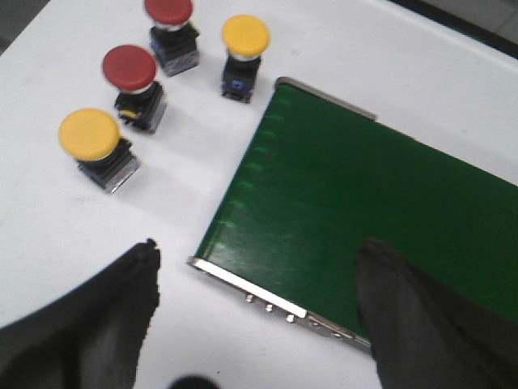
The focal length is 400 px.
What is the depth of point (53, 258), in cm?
30.5
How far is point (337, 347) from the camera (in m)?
0.310
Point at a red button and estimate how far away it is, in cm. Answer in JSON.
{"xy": [128, 65], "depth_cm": 28.6}
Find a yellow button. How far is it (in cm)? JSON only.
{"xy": [89, 131], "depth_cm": 26.4}
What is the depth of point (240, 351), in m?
0.300
